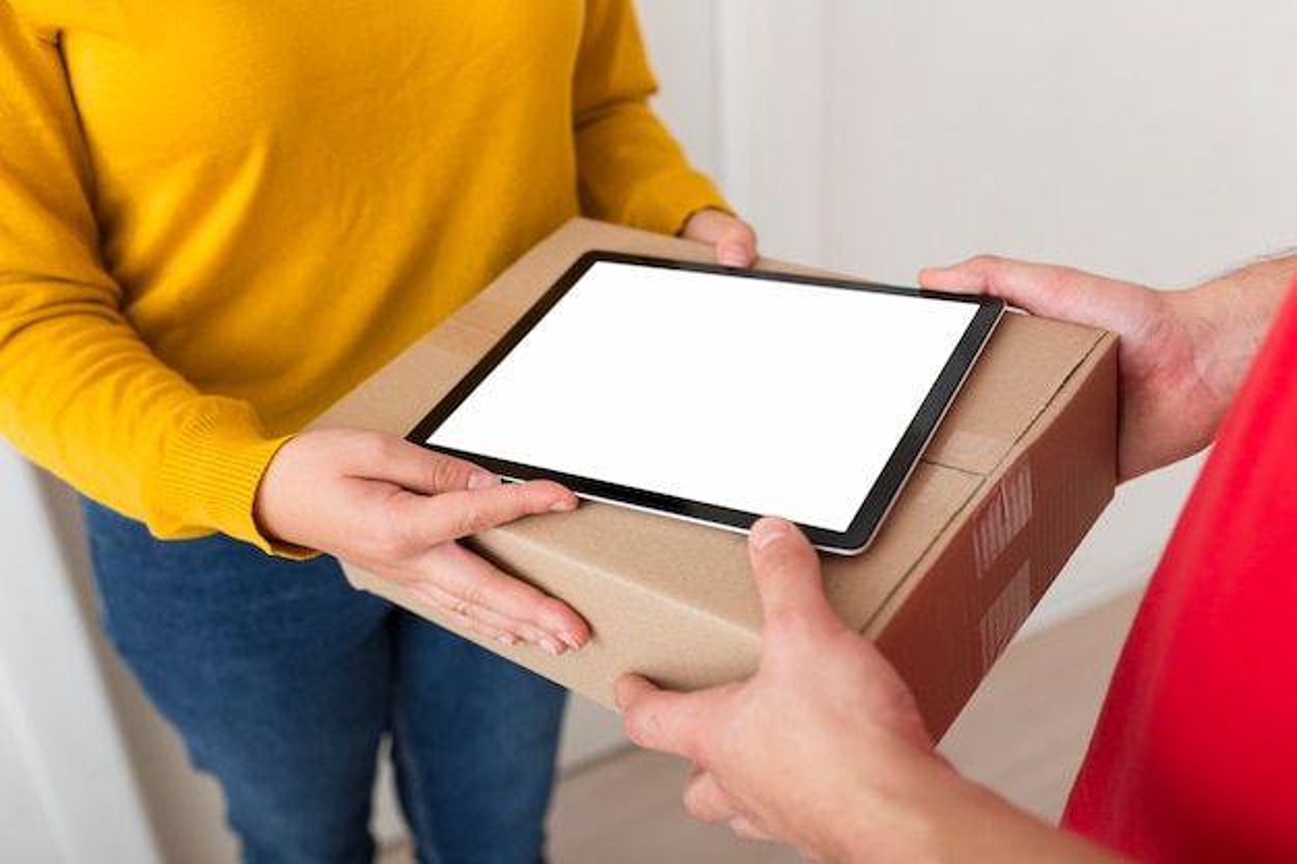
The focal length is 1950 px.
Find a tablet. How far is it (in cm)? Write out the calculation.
Position in the image: (719, 392)
Edges: (413, 429), (960, 384)
Size in pixels = √((960 − 413)² + (429 − 384)²) = 549 px
Physical size ≈ 26.8 cm
Distance = focal length × physical size / size in pixels = 1950 × 26.8 / 549 = 95.2 cm
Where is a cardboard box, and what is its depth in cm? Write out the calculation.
Position in the image: (703, 574)
Edges: (318, 425), (1094, 519)
Size in pixels = √((1094 − 318)² + (519 − 425)²) = 782 px
Physical size ≈ 35.7 cm
Distance = focal length × physical size / size in pixels = 1950 × 35.7 / 782 = 89.0 cm
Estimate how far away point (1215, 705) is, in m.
0.840
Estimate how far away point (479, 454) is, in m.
0.936
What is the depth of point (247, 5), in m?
0.971
